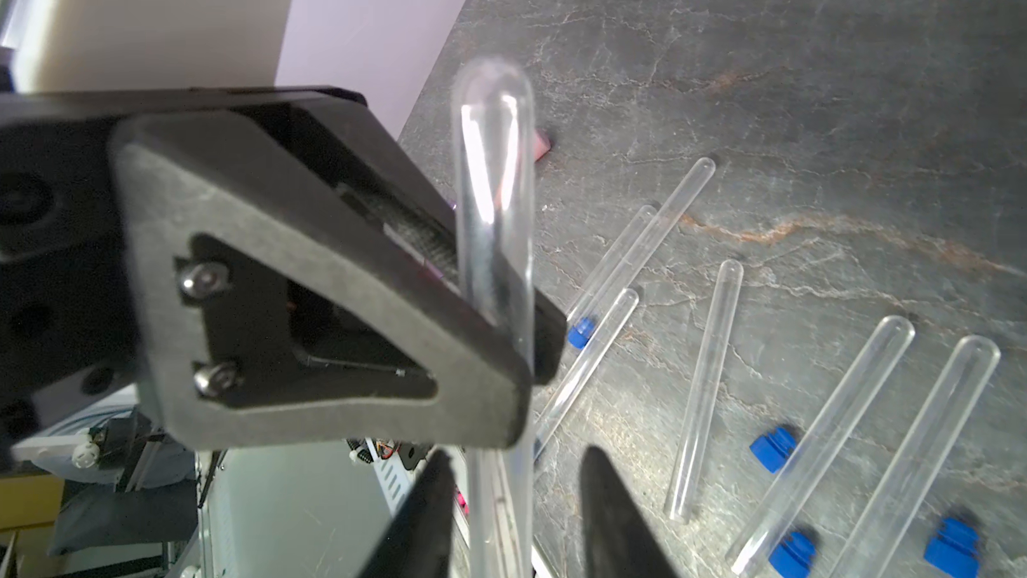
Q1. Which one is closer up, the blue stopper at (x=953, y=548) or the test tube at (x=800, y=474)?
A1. The blue stopper.

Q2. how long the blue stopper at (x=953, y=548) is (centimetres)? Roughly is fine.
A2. About 2 centimetres.

